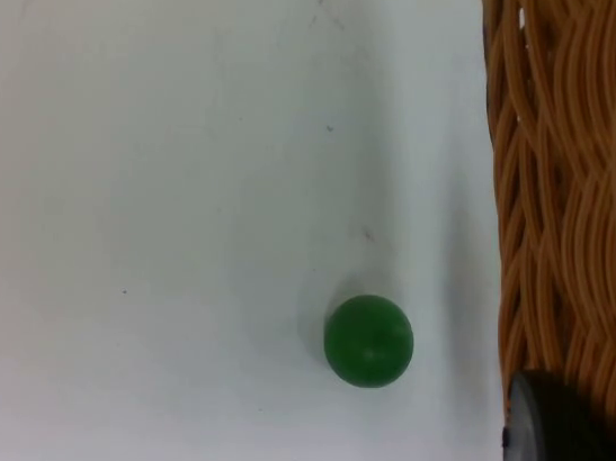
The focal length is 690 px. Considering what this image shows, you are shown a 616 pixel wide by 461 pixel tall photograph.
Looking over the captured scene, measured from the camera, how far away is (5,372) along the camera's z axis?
28.3 centimetres

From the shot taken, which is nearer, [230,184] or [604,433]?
[604,433]

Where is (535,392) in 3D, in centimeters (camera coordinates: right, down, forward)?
(4.2, 3.0, 12.9)

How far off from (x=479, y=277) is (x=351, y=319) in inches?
3.88

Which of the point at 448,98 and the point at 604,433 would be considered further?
the point at 448,98

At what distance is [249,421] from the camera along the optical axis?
32.3 cm

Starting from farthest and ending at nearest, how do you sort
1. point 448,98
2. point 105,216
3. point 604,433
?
point 448,98 → point 105,216 → point 604,433

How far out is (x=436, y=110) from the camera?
39.3 centimetres

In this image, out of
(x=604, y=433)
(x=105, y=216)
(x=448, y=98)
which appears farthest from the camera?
(x=448, y=98)

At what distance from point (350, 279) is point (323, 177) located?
0.055 m

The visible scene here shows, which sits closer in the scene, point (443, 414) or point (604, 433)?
point (604, 433)

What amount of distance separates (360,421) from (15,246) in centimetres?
18.2

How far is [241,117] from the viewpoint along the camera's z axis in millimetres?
342

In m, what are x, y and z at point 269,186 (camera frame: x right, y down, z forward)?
(-0.019, -0.022, 0.344)

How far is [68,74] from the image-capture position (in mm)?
310

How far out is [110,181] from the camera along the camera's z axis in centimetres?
31.1

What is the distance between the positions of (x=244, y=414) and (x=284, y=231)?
90 mm

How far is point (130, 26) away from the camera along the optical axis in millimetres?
325

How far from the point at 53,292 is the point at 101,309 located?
0.069 feet

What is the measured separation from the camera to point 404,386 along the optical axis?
0.362m

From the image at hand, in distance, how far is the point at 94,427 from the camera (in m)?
0.294

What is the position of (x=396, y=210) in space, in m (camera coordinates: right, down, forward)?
(0.048, -0.011, 0.373)

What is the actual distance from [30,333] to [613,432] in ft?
0.787
